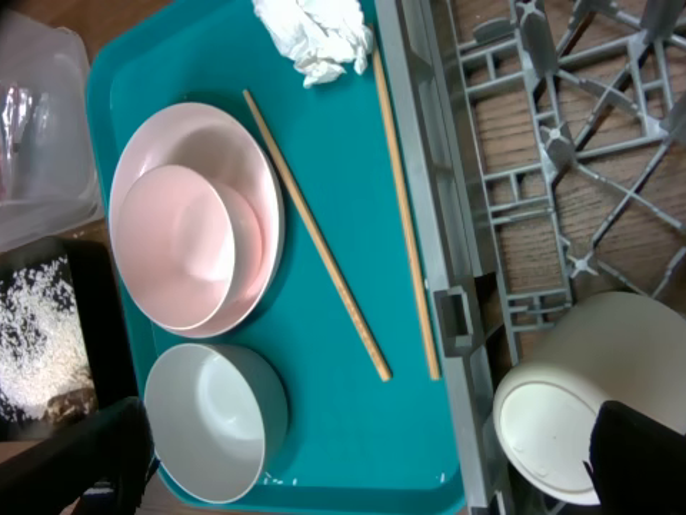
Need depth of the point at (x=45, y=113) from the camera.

around 18.9 in

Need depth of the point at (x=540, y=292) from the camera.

around 10.1 in

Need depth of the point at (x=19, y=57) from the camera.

around 18.9 in

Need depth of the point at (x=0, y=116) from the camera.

around 20.4 in

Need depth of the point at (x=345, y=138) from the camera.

around 12.8 in

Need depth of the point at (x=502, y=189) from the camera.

around 10.8 in

